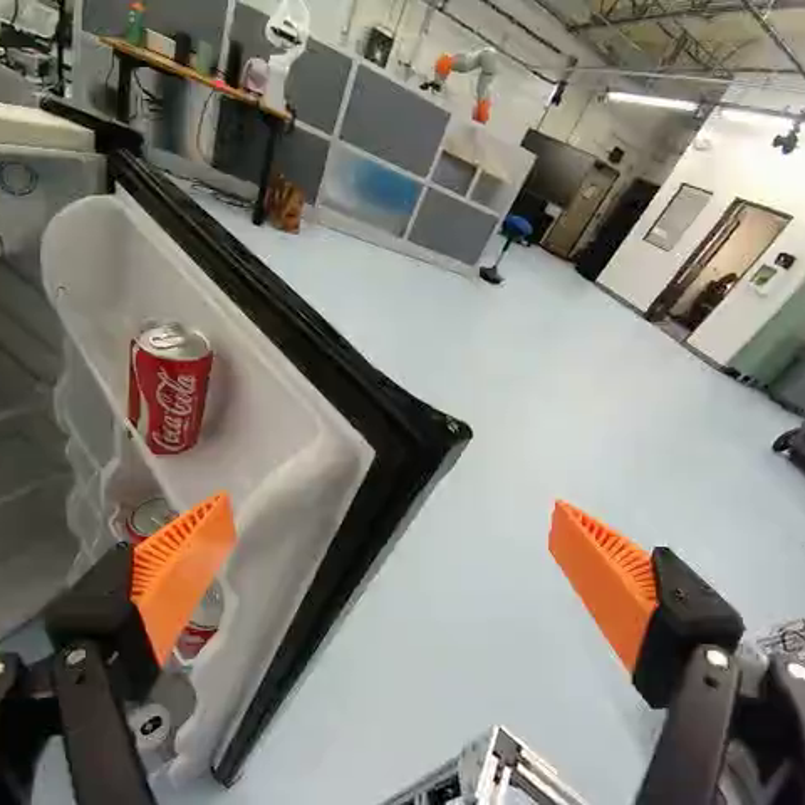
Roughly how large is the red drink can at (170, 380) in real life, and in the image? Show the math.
Real span ≈ 10.8 cm
Edges: (165, 454), (174, 322)
Apparent span = √((174 - 165)² + (454 - 322)²) = 132 px
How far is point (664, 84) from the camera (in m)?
6.44
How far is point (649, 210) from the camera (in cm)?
702.8
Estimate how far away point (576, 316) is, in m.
4.79
